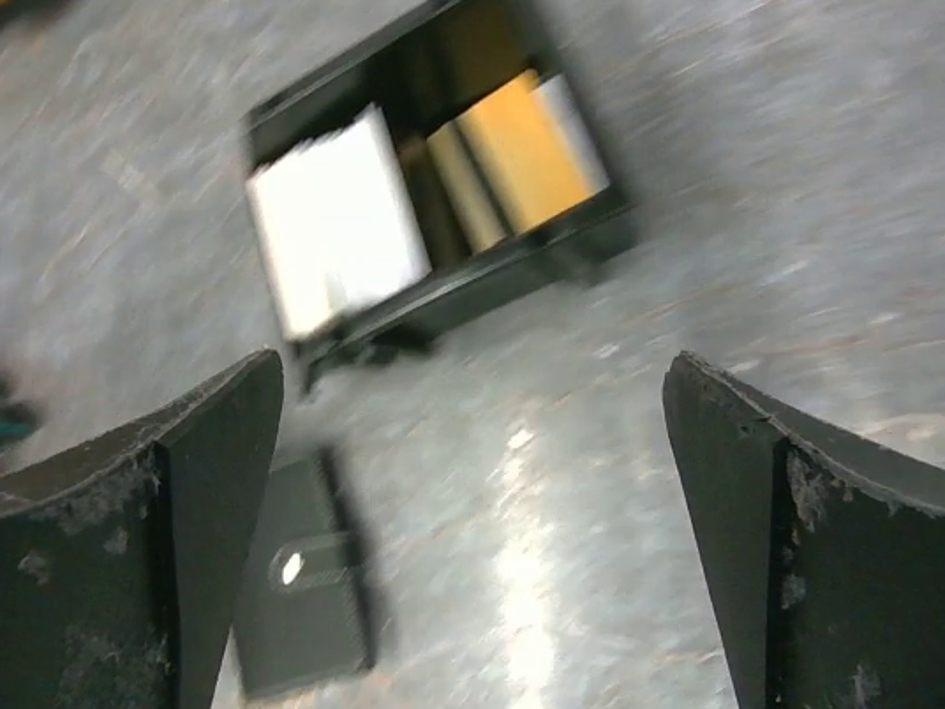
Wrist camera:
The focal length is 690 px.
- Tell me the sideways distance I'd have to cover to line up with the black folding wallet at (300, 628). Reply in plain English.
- Seen from the wrist camera, the black folding wallet at (300, 628) is offset from the fingertips by 0.081 m left.
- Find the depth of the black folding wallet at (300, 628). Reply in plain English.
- The black folding wallet at (300, 628) has a depth from the camera of 0.317 m.
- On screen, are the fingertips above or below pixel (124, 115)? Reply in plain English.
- The fingertips appear below pixel (124, 115) in the camera image.
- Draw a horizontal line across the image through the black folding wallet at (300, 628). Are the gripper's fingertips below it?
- No.
